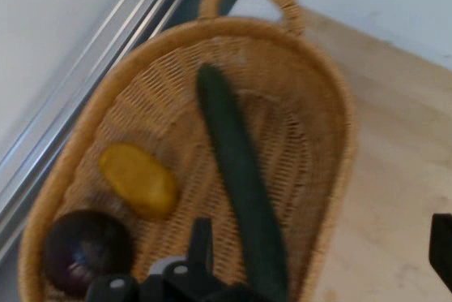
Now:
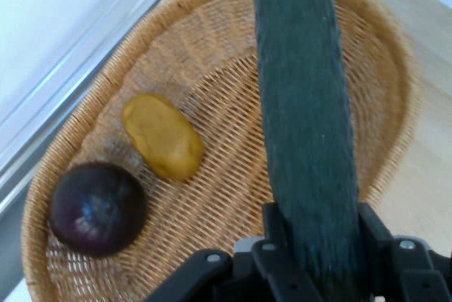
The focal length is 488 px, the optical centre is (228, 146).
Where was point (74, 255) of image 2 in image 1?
[71, 301]
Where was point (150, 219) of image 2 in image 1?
[138, 258]
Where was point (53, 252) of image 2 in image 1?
[50, 301]
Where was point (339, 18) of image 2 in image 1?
[278, 57]
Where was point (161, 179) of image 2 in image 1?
[143, 219]
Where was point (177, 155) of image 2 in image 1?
[155, 195]
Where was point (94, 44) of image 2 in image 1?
[60, 105]
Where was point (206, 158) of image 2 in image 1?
[182, 194]
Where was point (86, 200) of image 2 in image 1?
[76, 247]
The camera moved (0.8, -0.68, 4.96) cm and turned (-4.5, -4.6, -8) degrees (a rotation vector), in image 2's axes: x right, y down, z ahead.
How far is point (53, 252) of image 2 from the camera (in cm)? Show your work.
In image 1: (50, 301)
Lens distortion: small
Without the rotation = (50, 301) rotated by (4.5, 4.6, 8) degrees = (80, 234)
Disparity in x = 80 - 53 = 27 px
Pixels from centre = 80 - 228 = -148 px
Depth = (focal length × move right - pixels from centre × move ahead) / disparity = (488 × 0.8 - (-148) × 4.96) / 27 = (390.4 - (-734.08)) / 27 = 1124.48 / 27 = 41.6 cm
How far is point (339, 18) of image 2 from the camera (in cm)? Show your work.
In image 1: (278, 57)
Lens distortion: small
Without the rotation = (278, 57) rotated by (4.5, 4.6, 8) degrees = (334, 26)
Disparity in y = 26 - 18 = 8 px, too small to triangulate
Depth ≈ 43.2 cm
